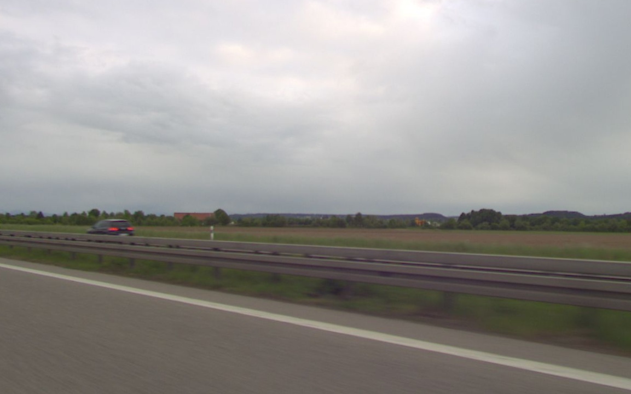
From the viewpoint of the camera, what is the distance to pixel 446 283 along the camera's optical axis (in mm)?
7426

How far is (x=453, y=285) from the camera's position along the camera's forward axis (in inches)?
288

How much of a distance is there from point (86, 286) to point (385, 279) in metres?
7.06

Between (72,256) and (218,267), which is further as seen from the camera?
(72,256)

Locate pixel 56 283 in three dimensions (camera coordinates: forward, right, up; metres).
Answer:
(12.54, -5.63, -1.84)

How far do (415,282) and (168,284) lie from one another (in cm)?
634

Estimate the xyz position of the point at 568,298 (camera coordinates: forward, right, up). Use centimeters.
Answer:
(613, 297, -115)

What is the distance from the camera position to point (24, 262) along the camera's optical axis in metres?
18.8

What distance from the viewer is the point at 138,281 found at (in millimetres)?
12925

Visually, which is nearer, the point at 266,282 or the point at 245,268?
the point at 245,268

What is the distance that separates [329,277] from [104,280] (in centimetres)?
664

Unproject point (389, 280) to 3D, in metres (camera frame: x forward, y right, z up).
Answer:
(8.02, 1.11, -1.20)

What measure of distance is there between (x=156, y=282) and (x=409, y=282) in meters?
6.88

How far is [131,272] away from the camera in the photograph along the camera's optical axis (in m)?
13.9

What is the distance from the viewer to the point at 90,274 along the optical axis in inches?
580

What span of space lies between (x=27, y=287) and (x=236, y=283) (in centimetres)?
448

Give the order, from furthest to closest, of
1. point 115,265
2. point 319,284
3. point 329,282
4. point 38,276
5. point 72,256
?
1. point 72,256
2. point 115,265
3. point 38,276
4. point 319,284
5. point 329,282

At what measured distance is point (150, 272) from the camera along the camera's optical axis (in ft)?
45.8

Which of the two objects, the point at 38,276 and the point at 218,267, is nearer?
the point at 218,267

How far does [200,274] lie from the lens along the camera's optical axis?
40.5 feet

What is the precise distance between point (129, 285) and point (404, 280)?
6.88m

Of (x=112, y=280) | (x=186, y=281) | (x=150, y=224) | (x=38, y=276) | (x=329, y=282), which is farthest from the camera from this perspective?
(x=150, y=224)

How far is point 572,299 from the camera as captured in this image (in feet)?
20.0
